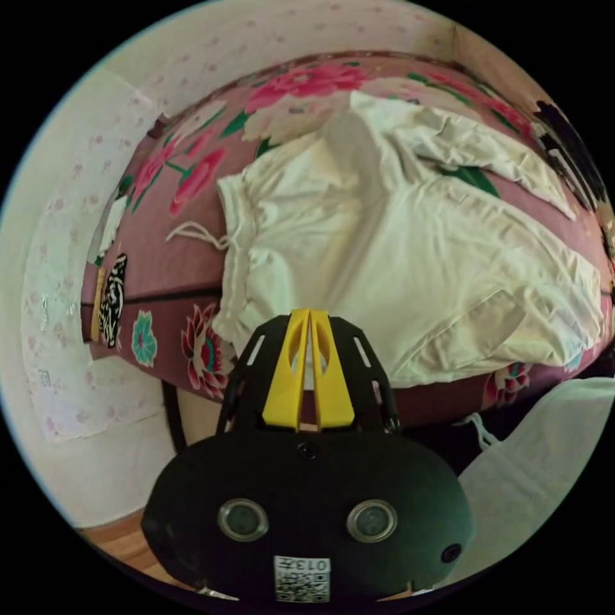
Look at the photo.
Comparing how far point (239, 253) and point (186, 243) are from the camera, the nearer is point (239, 253).
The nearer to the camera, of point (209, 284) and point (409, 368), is point (409, 368).
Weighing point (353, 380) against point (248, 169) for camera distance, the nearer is point (353, 380).
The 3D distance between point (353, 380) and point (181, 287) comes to 373mm.
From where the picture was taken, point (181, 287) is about 306mm away.
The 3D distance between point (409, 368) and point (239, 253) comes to 268mm.
